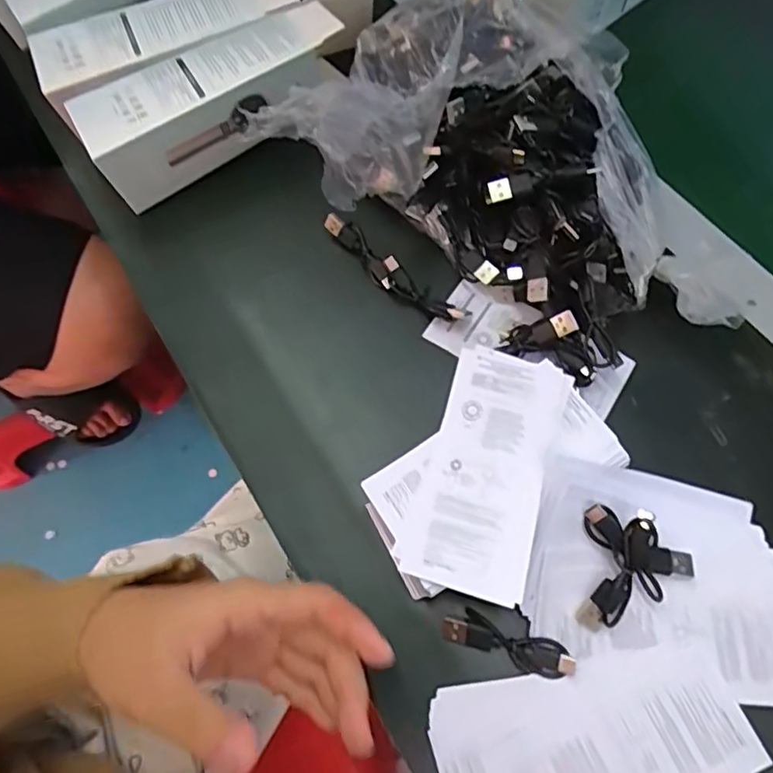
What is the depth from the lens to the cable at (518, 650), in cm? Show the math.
Opposite edges: (443, 619), (575, 671)
Real span across the line of sight ≈ 7.0 cm
Span in pixels = √((575 − 443)² + (671 − 619)²) = 142 px
Focal length ≈ 610 px
Depth = focal length × real span / span in pixels = 610 × 7.0 / 142 = 30.1 cm
